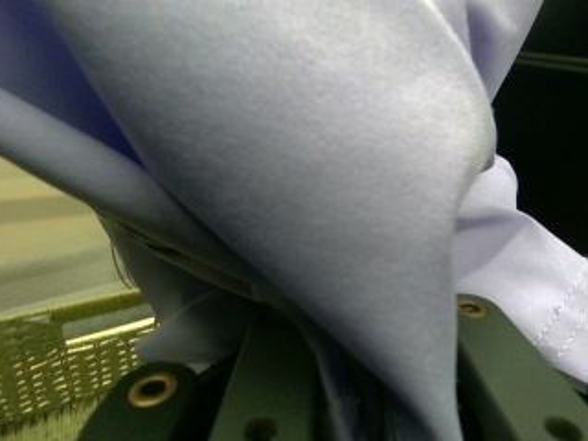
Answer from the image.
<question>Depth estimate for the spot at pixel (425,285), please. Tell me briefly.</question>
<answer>Approximately 6 cm.</answer>
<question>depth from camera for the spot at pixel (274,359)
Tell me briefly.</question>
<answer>Roughly 7 cm from the viewpoint.</answer>
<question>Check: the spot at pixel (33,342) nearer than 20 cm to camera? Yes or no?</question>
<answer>No.</answer>
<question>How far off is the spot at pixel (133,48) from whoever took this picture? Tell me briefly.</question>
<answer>I'd say 5 cm.</answer>
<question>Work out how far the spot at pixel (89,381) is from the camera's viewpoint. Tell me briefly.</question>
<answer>About 39 cm from the camera.</answer>
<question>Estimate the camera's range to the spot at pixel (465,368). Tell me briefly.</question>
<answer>It's about 6 cm away.</answer>
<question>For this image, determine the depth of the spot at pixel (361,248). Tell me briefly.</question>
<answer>6 cm or so.</answer>
